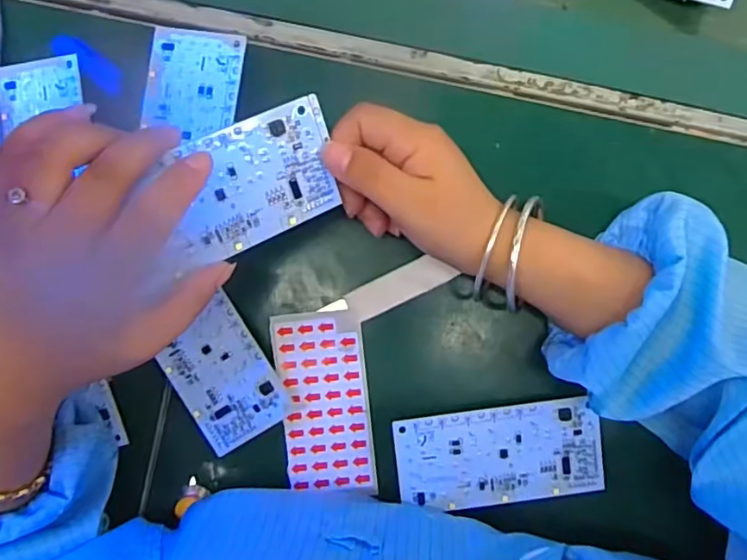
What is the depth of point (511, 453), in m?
0.326
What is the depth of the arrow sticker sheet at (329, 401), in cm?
34.5
